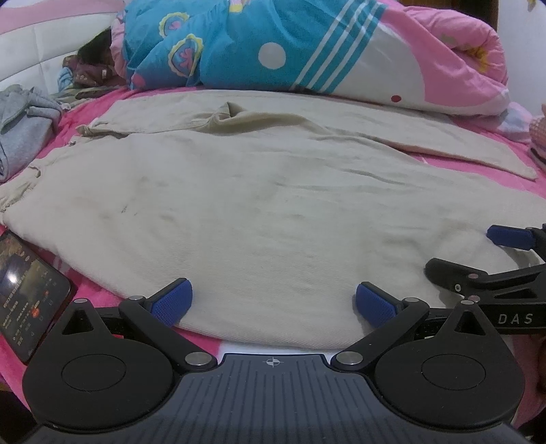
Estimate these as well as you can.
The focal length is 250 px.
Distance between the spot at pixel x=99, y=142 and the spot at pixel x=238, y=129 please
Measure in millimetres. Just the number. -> 212
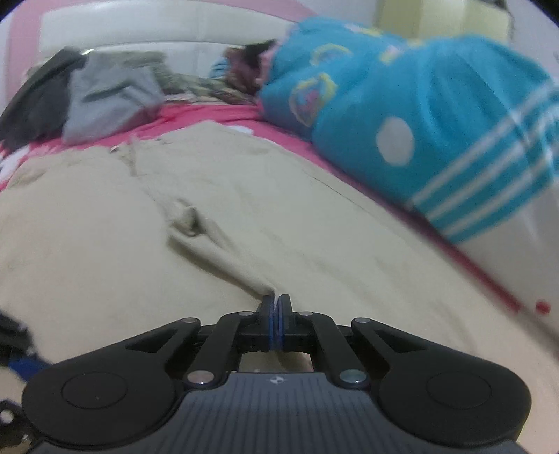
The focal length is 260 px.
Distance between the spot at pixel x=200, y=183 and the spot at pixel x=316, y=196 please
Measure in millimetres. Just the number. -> 141
